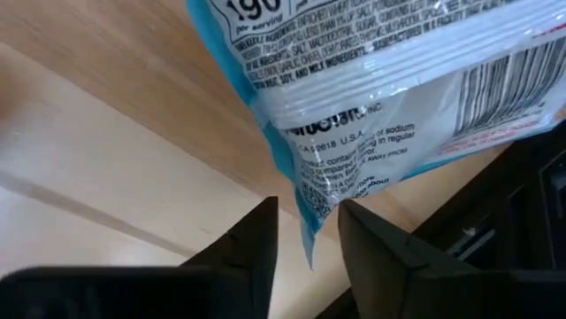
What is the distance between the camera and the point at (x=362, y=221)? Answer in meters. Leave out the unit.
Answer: 0.083
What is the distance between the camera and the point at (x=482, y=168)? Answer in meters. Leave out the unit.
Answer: 0.149
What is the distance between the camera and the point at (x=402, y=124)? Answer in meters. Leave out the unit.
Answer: 0.067
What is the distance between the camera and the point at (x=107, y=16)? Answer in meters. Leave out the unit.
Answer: 0.075
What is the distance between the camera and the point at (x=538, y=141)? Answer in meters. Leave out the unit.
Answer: 0.139
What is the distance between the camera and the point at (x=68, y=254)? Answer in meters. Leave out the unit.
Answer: 0.108
